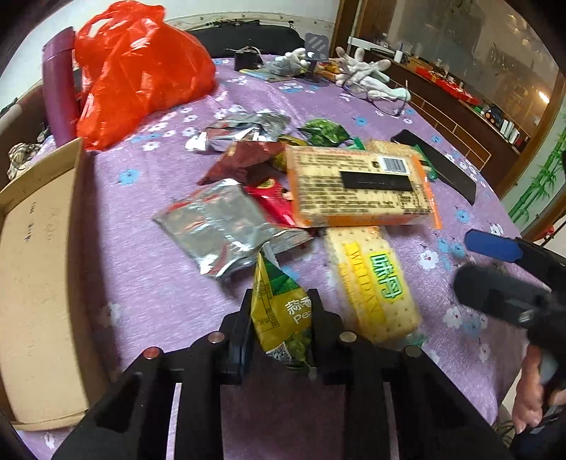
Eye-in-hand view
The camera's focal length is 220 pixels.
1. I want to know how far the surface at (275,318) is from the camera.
9.2 centimeters
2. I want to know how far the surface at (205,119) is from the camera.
24.6 centimeters
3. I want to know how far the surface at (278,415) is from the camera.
9.2 centimeters
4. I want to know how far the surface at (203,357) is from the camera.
6.5 centimeters
